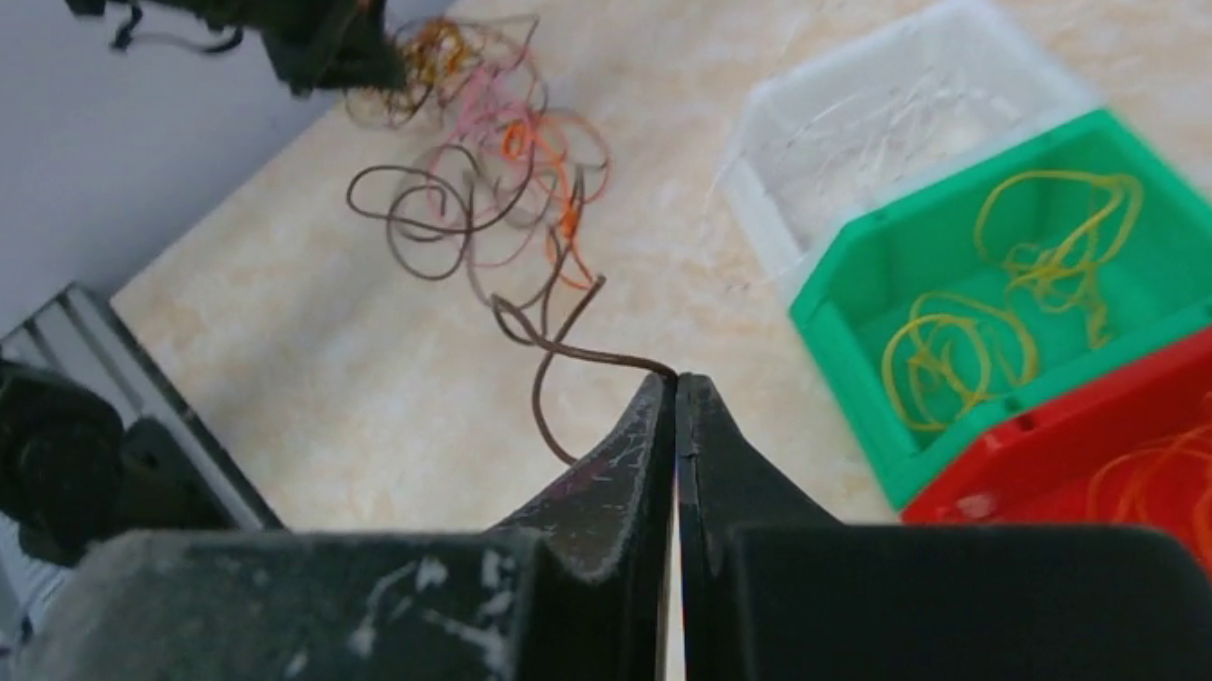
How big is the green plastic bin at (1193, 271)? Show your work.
True span ≈ 18.2 cm
Edges: (833, 389), (1189, 186)
Apparent span = √((1189 − 833)² + (389 − 186)²) = 410 px
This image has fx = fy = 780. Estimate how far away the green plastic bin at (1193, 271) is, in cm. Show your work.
Depth = focal length × true span ÷ apparent span = 780 × 18.2 ÷ 410 = 34.6 cm
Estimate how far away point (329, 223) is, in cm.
61.4
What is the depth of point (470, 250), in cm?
55.2
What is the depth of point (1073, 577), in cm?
3.2
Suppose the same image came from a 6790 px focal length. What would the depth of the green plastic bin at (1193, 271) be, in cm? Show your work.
Depth = focal length × true span ÷ apparent span = 6790 × 18.2 ÷ 410 = 301.4 cm
